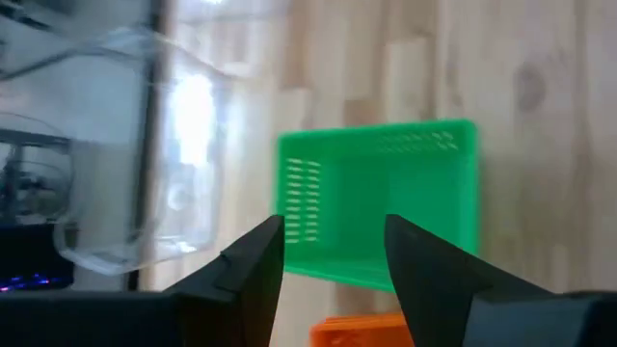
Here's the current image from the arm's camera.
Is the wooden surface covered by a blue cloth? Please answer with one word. No
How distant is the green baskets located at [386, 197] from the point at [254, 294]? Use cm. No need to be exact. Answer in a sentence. That's roughly 24 cm.
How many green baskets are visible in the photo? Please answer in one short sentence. There is one green basket.
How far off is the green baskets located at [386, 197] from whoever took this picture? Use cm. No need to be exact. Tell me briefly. Approximately 29 cm.
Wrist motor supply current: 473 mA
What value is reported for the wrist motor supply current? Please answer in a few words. 473 mA
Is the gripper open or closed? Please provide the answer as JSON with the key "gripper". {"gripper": "open"}
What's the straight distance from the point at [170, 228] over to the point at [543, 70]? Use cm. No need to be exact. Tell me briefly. About 48 cm, straight-line.
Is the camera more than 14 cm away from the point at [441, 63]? Yes
